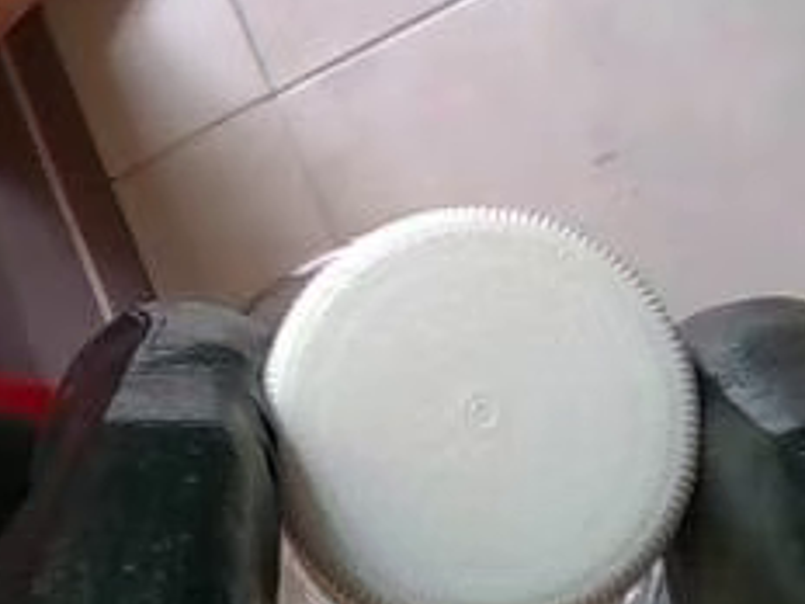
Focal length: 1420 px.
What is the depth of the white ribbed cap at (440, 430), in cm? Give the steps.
Real size ~ 2.6 cm
Endpoints: (281, 438), (696, 419)
Size in the image = sqrt((696 - 281)**2 + (438 - 419)**2) = 415 px
Depth = focal length * real size / size in the image = 1420 * 2.6 / 415 = 8.9 cm
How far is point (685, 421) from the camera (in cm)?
8.6
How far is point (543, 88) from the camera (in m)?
0.693
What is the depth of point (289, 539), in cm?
8.8
